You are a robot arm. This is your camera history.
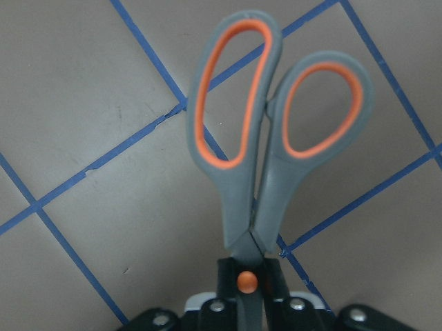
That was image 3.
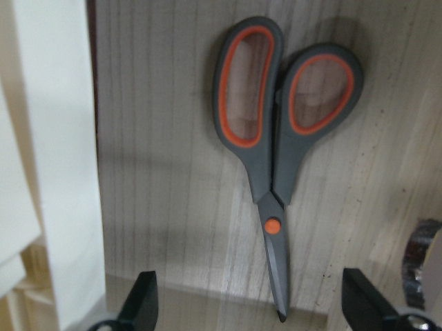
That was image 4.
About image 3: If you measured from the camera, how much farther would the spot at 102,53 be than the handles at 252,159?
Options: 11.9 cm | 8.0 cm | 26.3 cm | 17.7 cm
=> 26.3 cm
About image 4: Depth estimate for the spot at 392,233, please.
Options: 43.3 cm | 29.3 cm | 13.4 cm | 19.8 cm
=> 19.8 cm
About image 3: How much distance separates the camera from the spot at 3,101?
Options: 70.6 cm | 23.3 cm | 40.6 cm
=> 40.6 cm
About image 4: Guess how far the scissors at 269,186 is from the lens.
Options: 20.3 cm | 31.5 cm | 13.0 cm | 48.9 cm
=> 20.3 cm
